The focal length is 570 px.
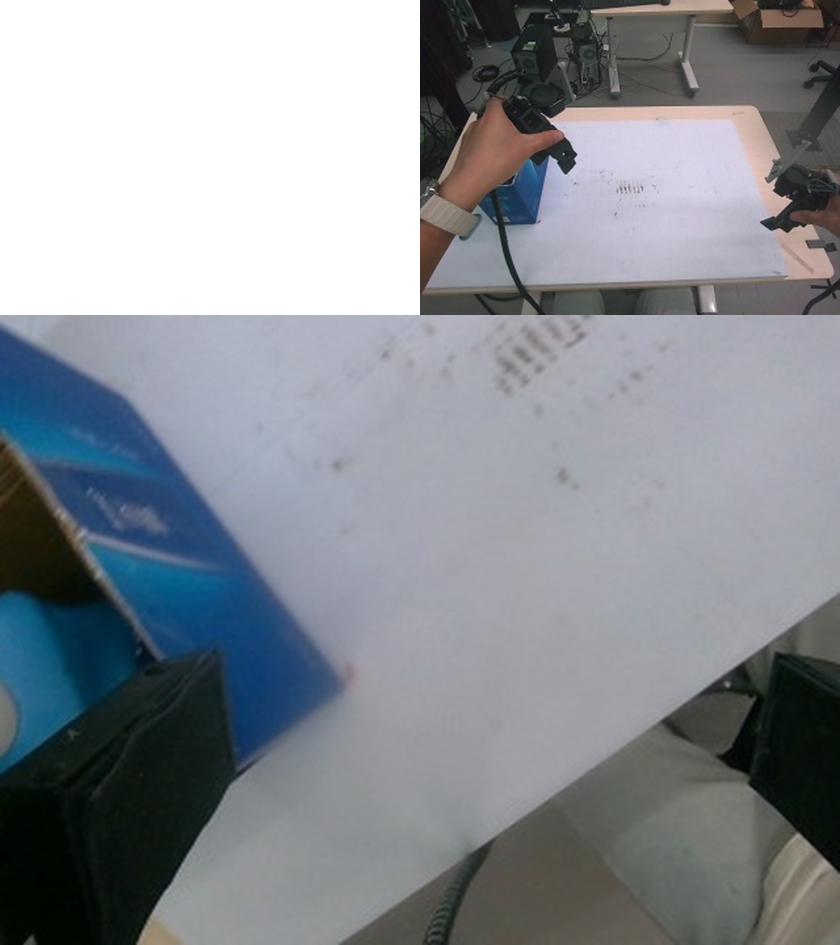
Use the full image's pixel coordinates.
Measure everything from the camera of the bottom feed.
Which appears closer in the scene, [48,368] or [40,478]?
[40,478]

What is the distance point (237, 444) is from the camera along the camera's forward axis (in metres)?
0.375

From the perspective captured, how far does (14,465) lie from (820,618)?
57.5 centimetres

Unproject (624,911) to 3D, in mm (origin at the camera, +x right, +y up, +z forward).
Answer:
(362, -502, 999)

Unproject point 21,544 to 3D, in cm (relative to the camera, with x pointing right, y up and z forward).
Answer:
(-18.9, 4.1, 27.2)

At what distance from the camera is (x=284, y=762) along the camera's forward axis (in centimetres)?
38.9

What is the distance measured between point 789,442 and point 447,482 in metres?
0.212

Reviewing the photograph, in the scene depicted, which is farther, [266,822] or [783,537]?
[266,822]

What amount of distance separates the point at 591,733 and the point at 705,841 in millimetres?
192

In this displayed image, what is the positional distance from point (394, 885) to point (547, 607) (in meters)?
0.216

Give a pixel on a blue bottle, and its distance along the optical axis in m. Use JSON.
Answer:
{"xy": [40, 662], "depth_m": 0.223}

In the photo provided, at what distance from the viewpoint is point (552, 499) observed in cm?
35.9

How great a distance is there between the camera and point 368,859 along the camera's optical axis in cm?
39.0

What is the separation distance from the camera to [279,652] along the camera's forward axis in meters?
0.324

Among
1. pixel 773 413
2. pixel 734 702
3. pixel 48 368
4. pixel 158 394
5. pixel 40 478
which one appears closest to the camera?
pixel 40 478

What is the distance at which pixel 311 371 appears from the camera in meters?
0.367

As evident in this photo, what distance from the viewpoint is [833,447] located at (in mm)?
341

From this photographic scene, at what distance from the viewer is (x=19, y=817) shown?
57 mm
